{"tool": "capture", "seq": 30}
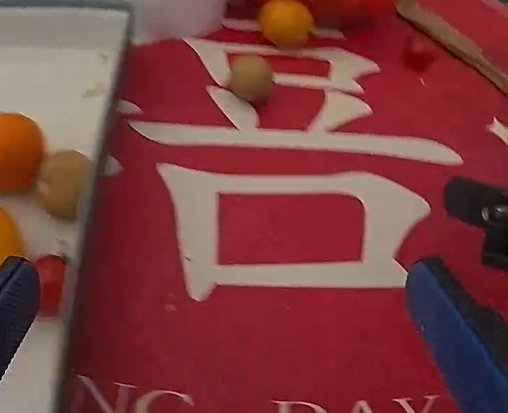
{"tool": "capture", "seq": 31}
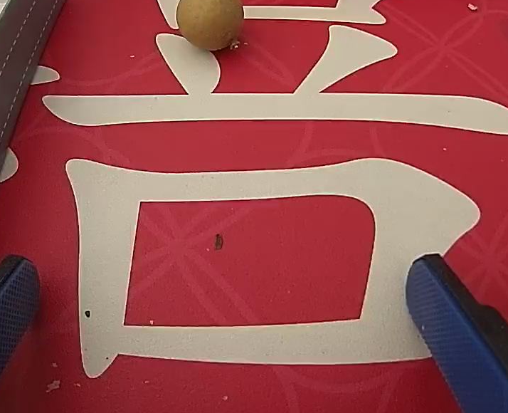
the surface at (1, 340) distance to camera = 8.6 centimeters
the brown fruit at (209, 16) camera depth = 14.1 centimeters
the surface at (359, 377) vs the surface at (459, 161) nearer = the surface at (359, 377)
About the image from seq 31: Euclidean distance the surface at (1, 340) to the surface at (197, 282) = 5.4 centimeters
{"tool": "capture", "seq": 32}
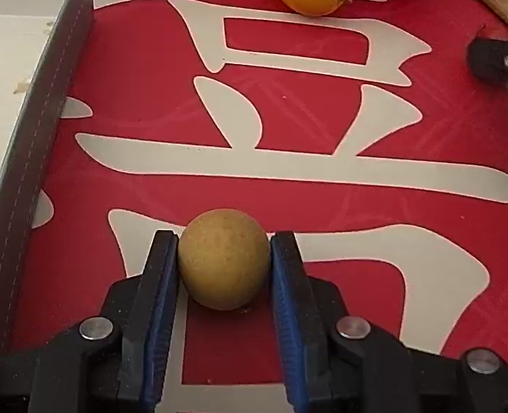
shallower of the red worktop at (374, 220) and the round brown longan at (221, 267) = the round brown longan
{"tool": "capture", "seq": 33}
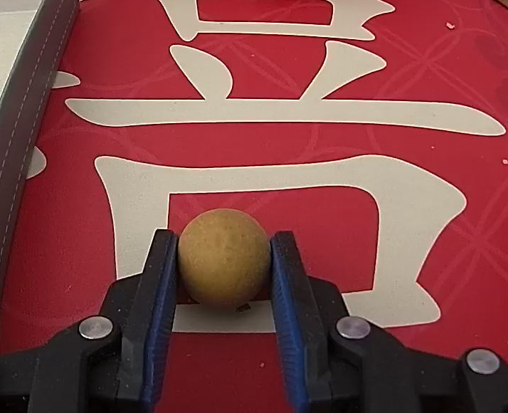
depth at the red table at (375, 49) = 19.1 centimeters
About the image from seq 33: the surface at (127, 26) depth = 18.5 centimeters
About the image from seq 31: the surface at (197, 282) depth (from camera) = 11.8 centimeters
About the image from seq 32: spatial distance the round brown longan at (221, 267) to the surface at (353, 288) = 5.1 centimeters
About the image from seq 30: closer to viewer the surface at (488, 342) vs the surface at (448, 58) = the surface at (488, 342)
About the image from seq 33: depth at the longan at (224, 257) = 10.6 centimeters
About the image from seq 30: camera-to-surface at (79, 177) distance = 15.8 centimeters
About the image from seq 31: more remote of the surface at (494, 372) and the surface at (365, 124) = the surface at (365, 124)
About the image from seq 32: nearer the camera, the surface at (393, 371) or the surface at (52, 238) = the surface at (393, 371)
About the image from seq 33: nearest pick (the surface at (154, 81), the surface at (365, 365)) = the surface at (365, 365)
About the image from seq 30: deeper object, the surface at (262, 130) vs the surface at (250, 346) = the surface at (262, 130)
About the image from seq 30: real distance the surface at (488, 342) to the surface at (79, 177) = 14.5 centimeters
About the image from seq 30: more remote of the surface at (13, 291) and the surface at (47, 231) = the surface at (47, 231)
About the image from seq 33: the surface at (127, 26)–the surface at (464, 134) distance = 16.0 centimeters
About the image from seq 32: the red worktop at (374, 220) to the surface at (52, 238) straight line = 10.7 centimeters
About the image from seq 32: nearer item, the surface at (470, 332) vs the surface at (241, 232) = the surface at (241, 232)
